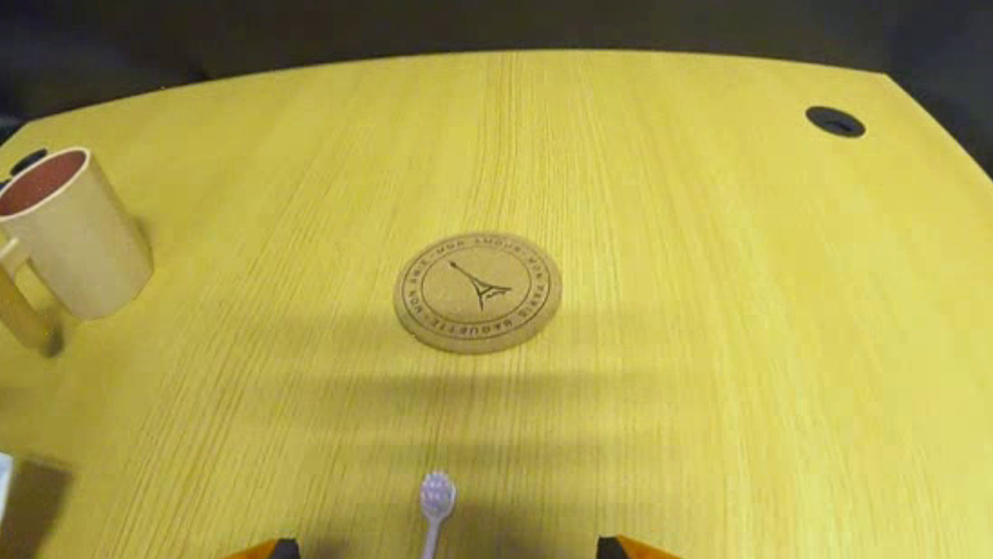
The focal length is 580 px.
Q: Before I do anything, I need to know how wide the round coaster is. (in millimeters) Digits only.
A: 92
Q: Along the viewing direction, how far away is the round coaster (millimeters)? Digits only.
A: 324
